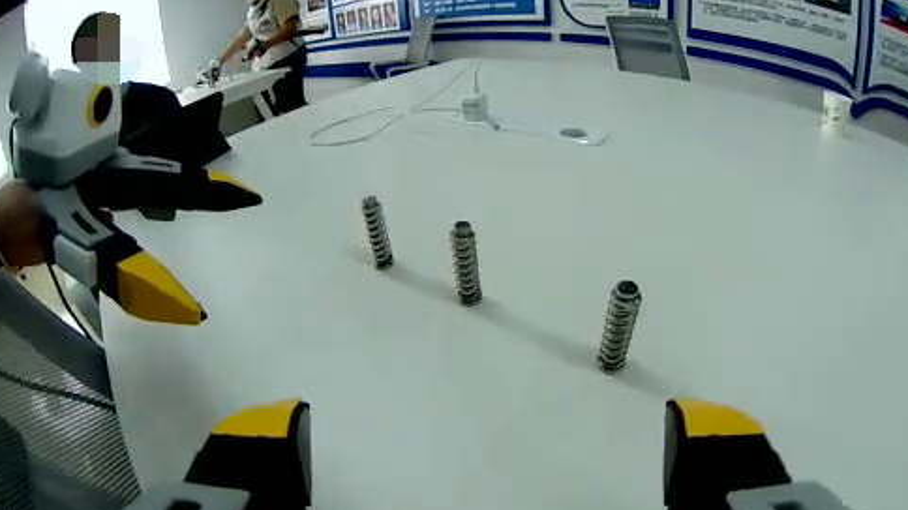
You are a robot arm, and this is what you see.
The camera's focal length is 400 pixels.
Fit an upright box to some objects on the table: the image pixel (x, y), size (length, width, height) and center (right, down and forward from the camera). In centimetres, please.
1. metal spring: [623, 304], [1.6, 1.0, 5.7], [8.3, 4.2, 18.9] cm

